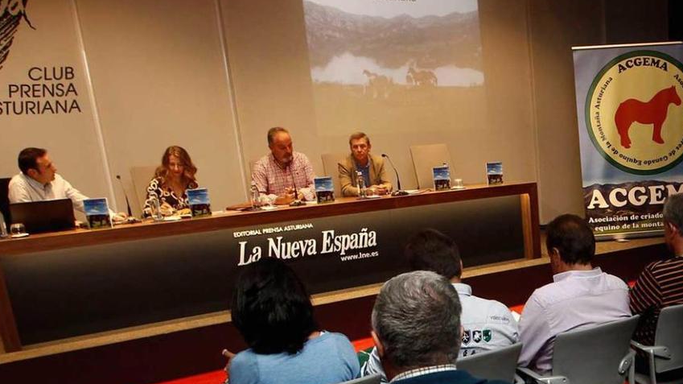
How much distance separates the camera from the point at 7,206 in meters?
3.31

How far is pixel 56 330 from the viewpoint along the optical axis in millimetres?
2498

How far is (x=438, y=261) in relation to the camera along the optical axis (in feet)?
5.07

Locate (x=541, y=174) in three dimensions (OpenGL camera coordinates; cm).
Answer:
(243, 21, -531)

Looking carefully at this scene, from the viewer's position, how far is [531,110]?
5.23m

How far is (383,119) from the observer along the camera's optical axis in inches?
186

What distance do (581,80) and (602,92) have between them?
223 mm

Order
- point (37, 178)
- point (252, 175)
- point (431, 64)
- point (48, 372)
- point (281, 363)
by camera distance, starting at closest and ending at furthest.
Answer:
point (281, 363) < point (48, 372) < point (37, 178) < point (252, 175) < point (431, 64)

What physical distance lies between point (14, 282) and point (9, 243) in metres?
0.25

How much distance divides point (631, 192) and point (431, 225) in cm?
223

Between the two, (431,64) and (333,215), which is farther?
(431,64)

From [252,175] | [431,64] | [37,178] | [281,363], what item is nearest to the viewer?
[281,363]

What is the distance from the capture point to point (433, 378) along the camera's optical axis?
0.77 m

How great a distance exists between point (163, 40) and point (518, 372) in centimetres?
392

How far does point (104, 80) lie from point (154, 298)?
2242mm

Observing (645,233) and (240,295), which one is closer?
(240,295)

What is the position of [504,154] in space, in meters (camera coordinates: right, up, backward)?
(1.92, 0.45, -5.17)

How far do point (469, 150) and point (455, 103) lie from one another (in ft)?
1.82

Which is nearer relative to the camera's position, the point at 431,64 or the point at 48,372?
the point at 48,372

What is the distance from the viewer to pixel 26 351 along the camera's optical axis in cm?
241

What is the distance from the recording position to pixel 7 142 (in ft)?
11.8

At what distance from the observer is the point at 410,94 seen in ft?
15.8

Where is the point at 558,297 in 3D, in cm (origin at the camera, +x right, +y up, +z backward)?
(71, -35, -144)
